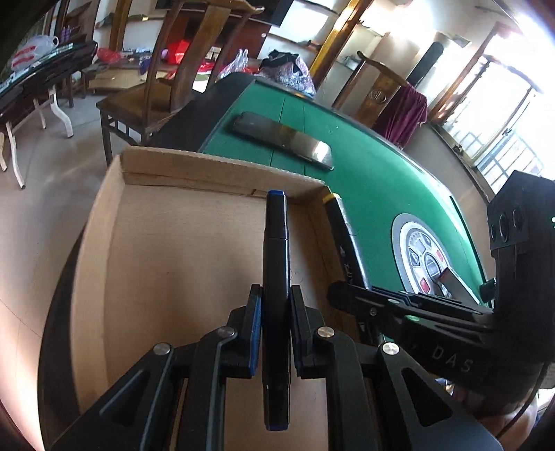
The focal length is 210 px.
Is the separation between the surface at 277,327 and the camera under 0.2 m? True or false? True
depth of the surface at 136,315 0.110 m
The surface at 175,233 is how far from the camera? 0.153 m
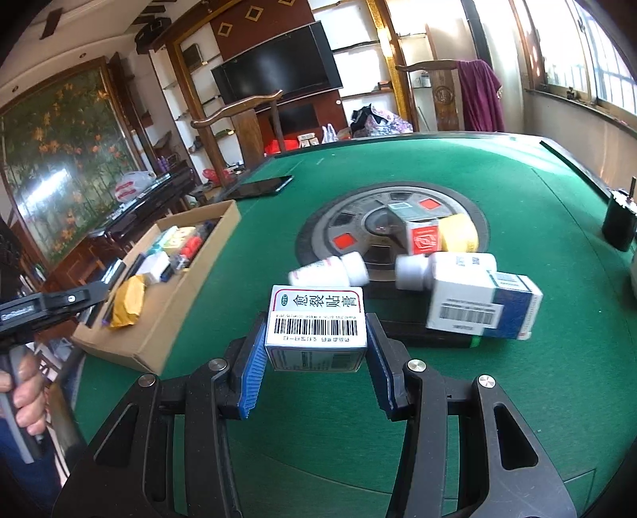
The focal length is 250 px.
Is the separation between the surface at 213,331 and the camera under 0.1 m? True or false? False
depth of the surface at 321,332 0.100 m
The surface at 146,165 is how far from the camera? 2.599 m
